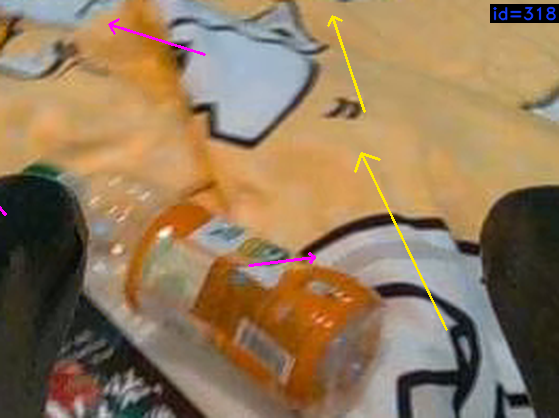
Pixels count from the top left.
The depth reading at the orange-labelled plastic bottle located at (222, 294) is 0.339 metres.
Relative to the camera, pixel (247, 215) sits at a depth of 0.410 metres.
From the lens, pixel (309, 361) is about 0.322 metres away.
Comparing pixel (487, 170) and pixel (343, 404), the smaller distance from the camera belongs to pixel (343, 404).
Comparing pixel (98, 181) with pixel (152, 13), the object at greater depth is pixel (152, 13).
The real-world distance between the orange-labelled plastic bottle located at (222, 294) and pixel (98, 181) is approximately 0.119 metres.
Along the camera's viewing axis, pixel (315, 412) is 0.346 metres out.
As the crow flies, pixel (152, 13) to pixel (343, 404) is 0.291 metres.
